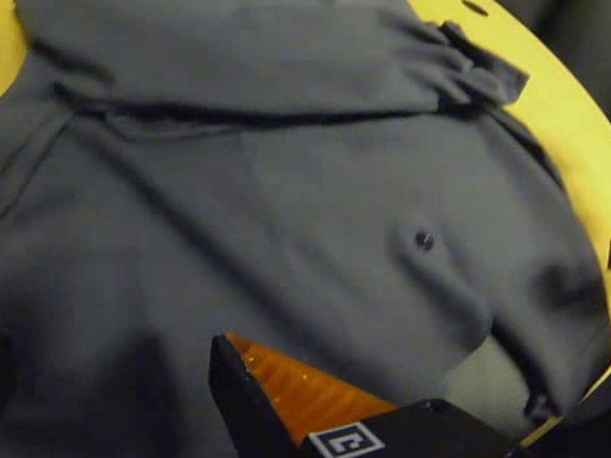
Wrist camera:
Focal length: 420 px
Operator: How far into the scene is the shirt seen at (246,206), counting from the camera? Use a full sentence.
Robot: From the lens, the shirt seen at (246,206) is about 233 millimetres away.
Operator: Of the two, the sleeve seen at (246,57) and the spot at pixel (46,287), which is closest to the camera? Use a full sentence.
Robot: The nearer to the camera, of the sleeve seen at (246,57) and the spot at pixel (46,287), is the spot at pixel (46,287).
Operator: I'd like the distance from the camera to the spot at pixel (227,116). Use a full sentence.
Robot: From the lens, the spot at pixel (227,116) is about 241 millimetres away.
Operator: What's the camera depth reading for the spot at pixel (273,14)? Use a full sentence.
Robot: Looking through the camera, the spot at pixel (273,14) is about 341 millimetres away.
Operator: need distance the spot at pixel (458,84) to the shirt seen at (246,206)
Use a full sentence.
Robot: The actual distance between the spot at pixel (458,84) and the shirt seen at (246,206) is close to 218 millimetres.
